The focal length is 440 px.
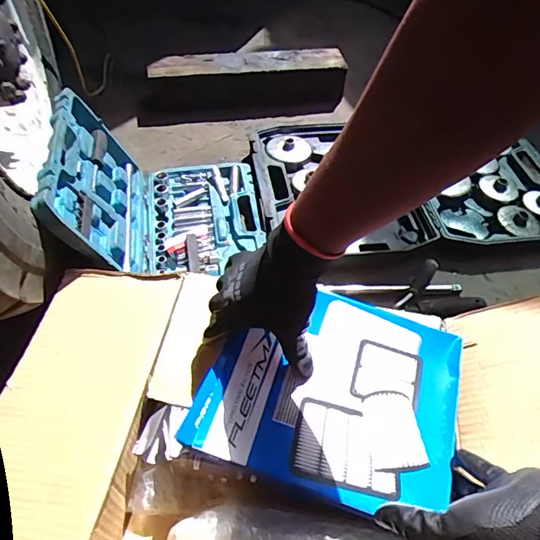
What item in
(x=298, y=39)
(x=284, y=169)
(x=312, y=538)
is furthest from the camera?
(x=298, y=39)

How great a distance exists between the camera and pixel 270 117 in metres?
0.99

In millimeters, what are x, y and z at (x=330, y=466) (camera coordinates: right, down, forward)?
(56, 181, 408)

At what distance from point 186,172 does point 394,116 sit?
0.61m

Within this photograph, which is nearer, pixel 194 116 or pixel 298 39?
pixel 194 116

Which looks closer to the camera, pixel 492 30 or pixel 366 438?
pixel 492 30

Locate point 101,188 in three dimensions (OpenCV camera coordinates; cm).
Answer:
(-25.9, -12.7, 68.3)

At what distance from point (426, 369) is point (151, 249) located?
453 mm

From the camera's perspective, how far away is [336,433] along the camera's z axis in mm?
426

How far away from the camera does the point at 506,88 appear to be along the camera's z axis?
0.25 meters

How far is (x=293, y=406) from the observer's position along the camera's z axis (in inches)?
17.16

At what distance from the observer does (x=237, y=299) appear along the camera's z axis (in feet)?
1.36

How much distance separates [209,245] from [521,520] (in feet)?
1.80

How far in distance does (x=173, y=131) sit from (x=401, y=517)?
85.5 cm

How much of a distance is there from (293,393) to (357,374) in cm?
7.2

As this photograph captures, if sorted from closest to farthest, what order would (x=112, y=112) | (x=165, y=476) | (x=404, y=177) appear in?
1. (x=404, y=177)
2. (x=165, y=476)
3. (x=112, y=112)

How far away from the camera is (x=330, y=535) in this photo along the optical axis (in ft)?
1.33

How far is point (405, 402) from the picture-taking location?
0.45 m

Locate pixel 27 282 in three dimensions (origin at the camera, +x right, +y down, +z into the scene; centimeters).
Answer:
(-27.7, 1.5, 50.4)

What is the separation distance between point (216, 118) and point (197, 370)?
26.93 inches

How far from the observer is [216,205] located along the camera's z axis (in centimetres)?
78.6

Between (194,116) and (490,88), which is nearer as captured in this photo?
(490,88)

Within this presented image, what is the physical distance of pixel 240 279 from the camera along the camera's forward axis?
425 millimetres
